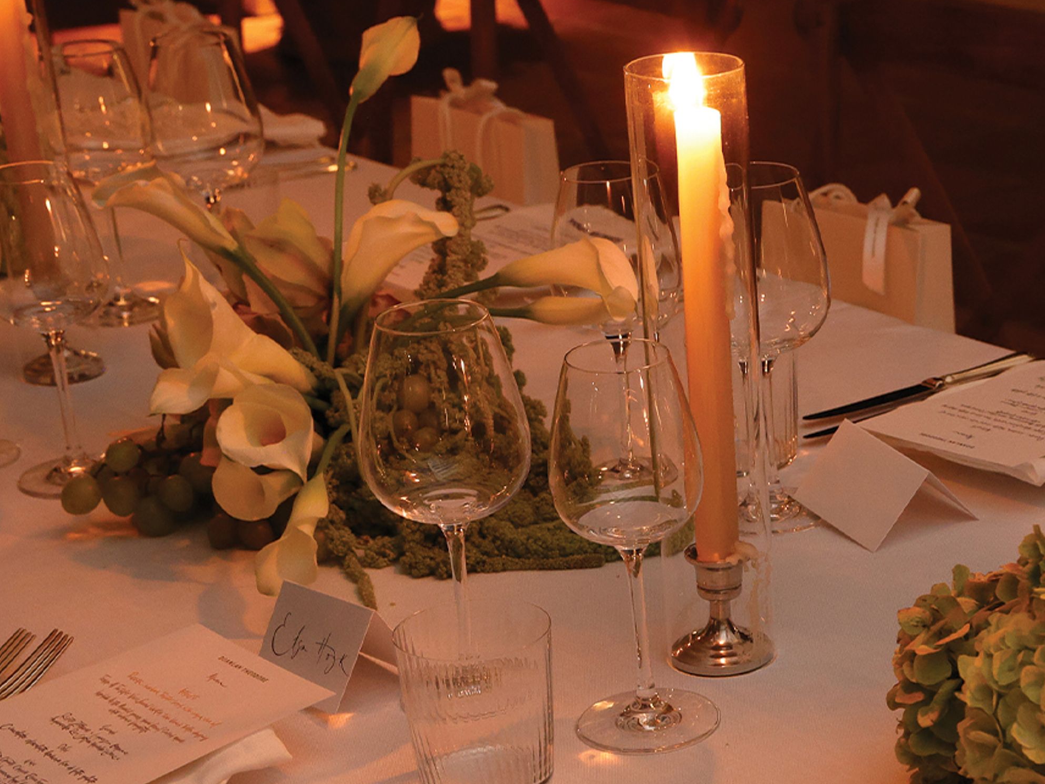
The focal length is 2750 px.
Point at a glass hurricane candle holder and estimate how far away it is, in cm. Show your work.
Position in the image: (713, 293)
Edge pixels: (684, 51), (738, 669)
Span in the image = sqrt((738 - 684)^2 + (669 - 51)^2) = 620 px
Actual span: about 33.6 cm
Distance = focal length * actual span / span in the image = 2750 * 33.6 / 620 = 149.0 cm
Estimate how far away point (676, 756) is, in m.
1.499
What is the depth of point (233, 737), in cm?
148.7
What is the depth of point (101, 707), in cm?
154.9
